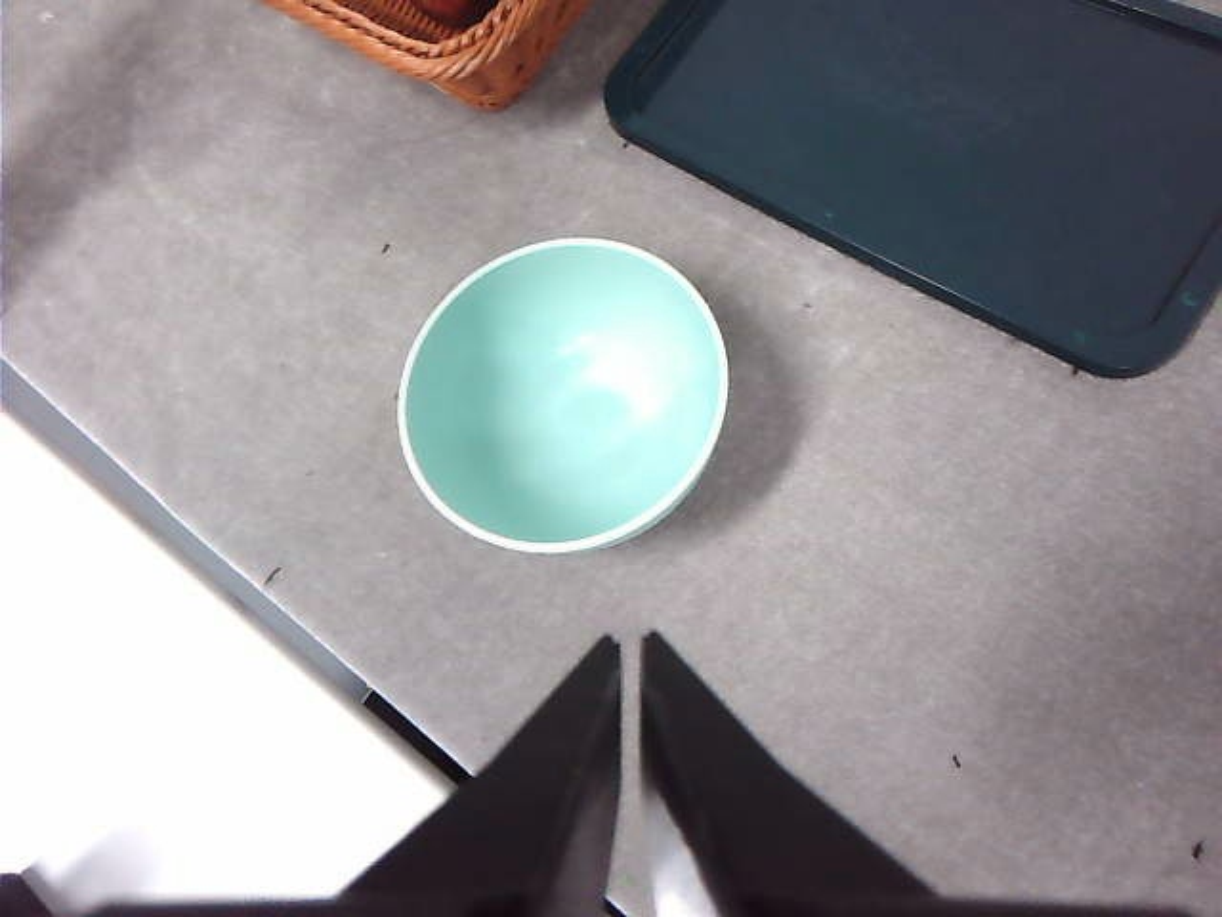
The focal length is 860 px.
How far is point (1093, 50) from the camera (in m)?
0.364
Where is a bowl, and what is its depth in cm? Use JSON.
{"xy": [564, 392], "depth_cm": 36.2}
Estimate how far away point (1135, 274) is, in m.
0.330
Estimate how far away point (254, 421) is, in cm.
39.2
